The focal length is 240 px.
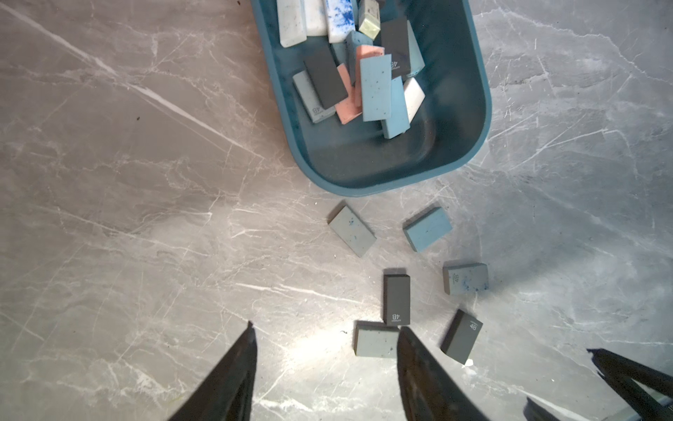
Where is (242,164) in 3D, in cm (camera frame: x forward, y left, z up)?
(22.5, 8.3, 3.8)

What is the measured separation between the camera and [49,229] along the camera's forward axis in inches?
8.03

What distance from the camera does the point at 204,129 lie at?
222 mm

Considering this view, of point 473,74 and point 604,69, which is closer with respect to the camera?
point 473,74

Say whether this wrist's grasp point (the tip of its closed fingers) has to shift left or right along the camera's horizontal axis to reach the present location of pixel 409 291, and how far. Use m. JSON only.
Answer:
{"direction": "right", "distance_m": 0.080}

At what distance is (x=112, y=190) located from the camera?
0.692ft

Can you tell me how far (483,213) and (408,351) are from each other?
22.8 cm

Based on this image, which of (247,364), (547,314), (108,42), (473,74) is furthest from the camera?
(547,314)

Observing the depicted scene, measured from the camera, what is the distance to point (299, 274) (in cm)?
23.0

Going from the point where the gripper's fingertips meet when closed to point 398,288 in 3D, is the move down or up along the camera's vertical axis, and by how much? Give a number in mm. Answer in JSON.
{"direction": "down", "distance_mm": 25}

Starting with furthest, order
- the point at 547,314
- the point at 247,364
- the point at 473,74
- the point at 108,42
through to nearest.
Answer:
the point at 547,314 → the point at 108,42 → the point at 473,74 → the point at 247,364

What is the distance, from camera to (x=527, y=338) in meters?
0.260

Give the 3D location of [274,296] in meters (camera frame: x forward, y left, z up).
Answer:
(0.227, 0.052, -0.081)

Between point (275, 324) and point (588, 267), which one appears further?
point (588, 267)

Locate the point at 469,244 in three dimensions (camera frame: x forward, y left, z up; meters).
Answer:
(0.253, -0.151, -0.038)

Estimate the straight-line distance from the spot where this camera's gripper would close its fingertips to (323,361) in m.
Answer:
0.165

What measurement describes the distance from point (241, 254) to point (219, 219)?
0.119 ft

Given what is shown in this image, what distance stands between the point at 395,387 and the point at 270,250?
183 mm

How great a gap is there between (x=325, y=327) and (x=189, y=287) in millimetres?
133

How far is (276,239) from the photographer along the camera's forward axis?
0.748 ft

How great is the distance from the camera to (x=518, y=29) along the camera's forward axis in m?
0.267

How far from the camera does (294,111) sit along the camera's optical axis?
0.226m

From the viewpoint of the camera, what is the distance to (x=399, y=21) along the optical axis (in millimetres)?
215

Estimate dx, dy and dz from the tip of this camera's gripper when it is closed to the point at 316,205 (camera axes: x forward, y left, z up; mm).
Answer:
(138, 12, 51)

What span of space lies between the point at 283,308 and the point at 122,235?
0.157m

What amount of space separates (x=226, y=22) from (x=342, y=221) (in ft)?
0.689

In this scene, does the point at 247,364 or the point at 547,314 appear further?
the point at 547,314
